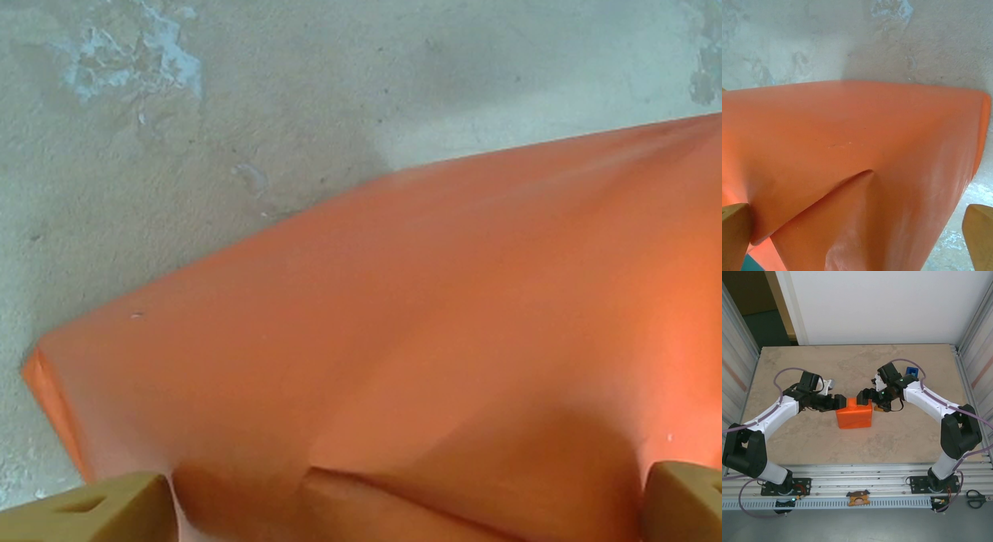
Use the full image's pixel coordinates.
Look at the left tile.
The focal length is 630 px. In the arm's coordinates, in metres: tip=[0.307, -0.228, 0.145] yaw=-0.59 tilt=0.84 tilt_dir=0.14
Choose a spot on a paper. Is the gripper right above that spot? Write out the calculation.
Paper: at (453, 367)
Spot straight below the gripper: (403, 493)
Error right in the picture ≈ -0.006 m, after correcting for the viewing angle (in raw pixels, the point is right of the landing spot)
Error up in the picture ≈ 0.021 m
Picture right, in the arm's axes = (cos(yaw), sin(yaw)) = (cos(-0.59), sin(-0.59)) = (0.831, -0.556)
Picture up, in the arm's axes = (-sin(yaw), cos(yaw)) = (0.556, 0.831)
Move = error right * picture right + error up * picture up = -0.006 * (0.831, -0.556) + 0.021 * (0.556, 0.831) = (0.007, 0.021) m
Target = tip + move = (0.307, -0.228) + (0.007, 0.021) = (0.314, -0.207) m
Length of the move = sqrt(0.007^2 + 0.021^2) = 0.022 m
Lined up (within 0.02 m)? 0.022 >= 0.02, so no
